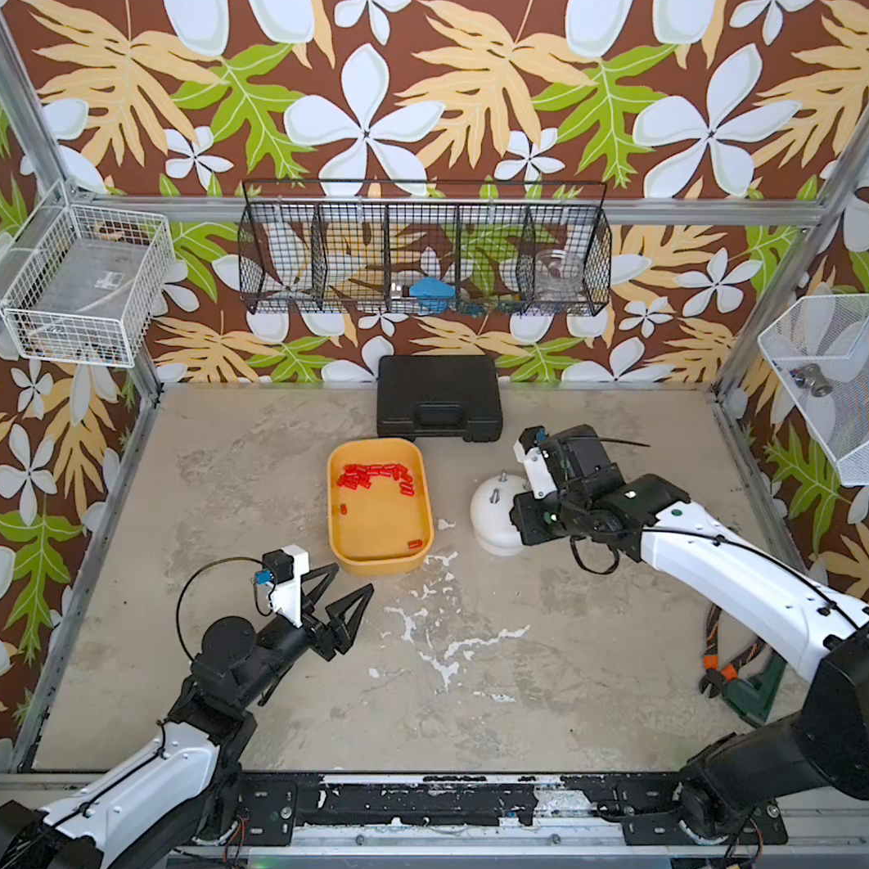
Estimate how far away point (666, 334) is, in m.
1.169
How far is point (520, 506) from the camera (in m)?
0.757
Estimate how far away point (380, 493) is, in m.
1.066
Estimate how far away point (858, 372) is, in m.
0.898
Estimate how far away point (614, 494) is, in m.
0.616
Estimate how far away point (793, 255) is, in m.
1.014
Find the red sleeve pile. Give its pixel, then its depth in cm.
(358, 475), 108.1 cm
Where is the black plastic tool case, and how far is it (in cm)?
(419, 394), 116.2 cm
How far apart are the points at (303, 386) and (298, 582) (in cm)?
64.5
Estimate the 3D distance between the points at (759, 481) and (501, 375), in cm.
53.4
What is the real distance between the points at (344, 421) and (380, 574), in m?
0.341
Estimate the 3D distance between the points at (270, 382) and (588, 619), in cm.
77.6
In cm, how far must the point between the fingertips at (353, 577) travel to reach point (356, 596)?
5.4
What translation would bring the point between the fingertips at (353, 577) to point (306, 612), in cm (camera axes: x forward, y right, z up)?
-6.6, -5.2, -2.9
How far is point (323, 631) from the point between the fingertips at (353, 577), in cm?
10.3
